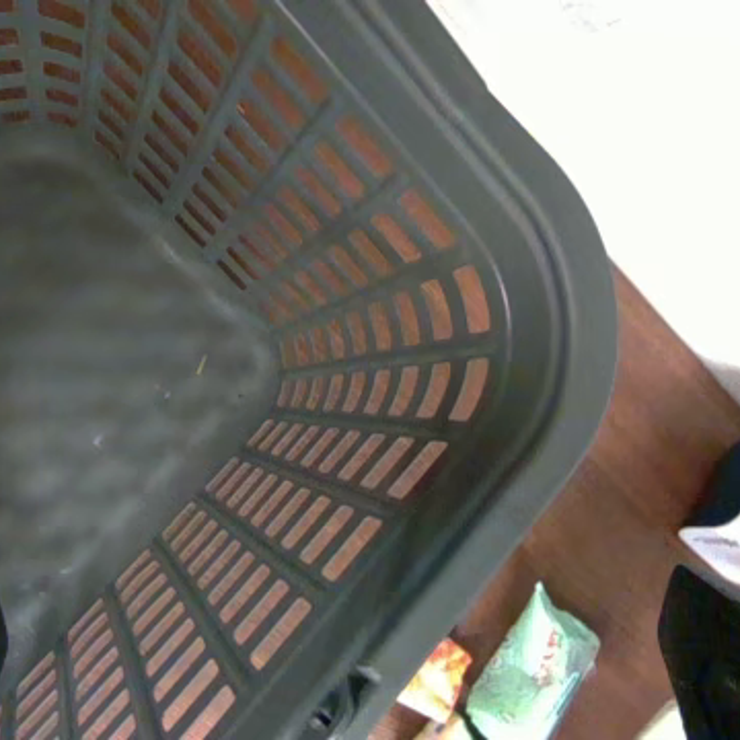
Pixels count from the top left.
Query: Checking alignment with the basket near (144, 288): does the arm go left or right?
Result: I'm going with left.
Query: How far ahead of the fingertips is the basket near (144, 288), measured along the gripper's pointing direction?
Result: Approx. 327 millimetres.
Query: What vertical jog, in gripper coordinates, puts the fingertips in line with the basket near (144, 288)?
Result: Move the gripper 65 millimetres down.
